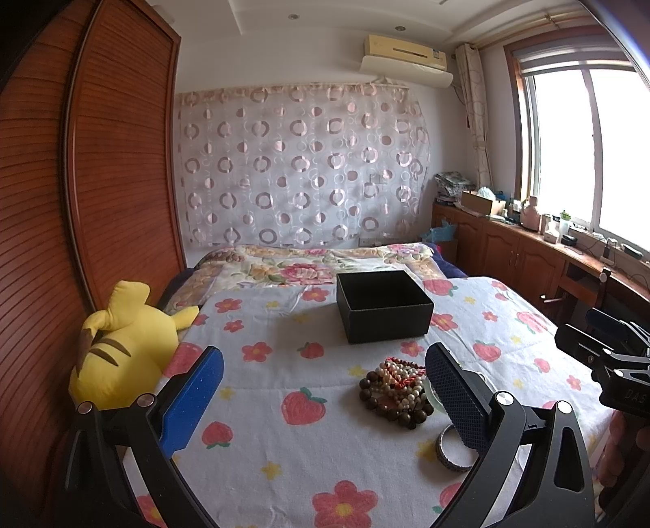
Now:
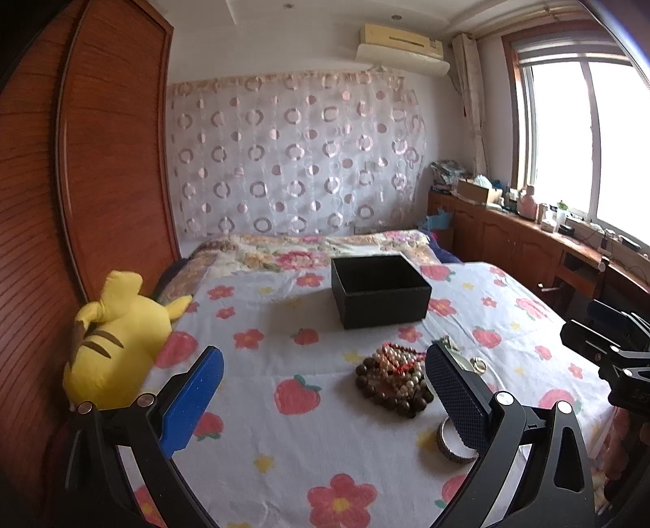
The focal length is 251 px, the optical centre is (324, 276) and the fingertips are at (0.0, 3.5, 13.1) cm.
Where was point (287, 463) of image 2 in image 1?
[293, 470]
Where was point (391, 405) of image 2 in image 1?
[393, 416]
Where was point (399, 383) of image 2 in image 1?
[401, 396]
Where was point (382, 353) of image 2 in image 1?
[385, 368]
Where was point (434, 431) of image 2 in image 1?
[434, 442]
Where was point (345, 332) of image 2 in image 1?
[349, 346]
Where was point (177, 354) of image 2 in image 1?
[186, 365]
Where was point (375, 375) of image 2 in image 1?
[378, 388]
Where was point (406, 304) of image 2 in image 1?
[409, 320]
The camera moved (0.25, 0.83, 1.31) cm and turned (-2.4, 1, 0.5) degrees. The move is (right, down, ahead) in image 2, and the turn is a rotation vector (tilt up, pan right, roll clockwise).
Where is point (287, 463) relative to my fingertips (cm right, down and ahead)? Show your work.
In image 1: (293, 470)
Lens distortion: too large to triangulate
Depth by eye: about 17.3 cm
Right of the camera: about -3.3 cm
Down from the camera: about 16.4 cm
From the fingertips = (right, down, depth) - fingertips = (-3.3, 16.4, 17.3) - (0.0, 3.5, 13.1) = (-3.3, 12.9, 4.2) cm
Would closing now pinch that exact spot? no
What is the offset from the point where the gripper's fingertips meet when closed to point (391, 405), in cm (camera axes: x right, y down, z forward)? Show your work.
In image 1: (393, 416)
Lens distortion: too large to triangulate
Depth by eye: about 22.2 cm
Right of the camera: about 6.8 cm
Down from the camera: about 13.0 cm
From the fingertips = (right, down, depth) - fingertips = (6.8, 13.0, 22.2) - (0.0, 3.5, 13.1) = (6.8, 9.5, 9.1) cm
Would closing now pinch that exact spot? no
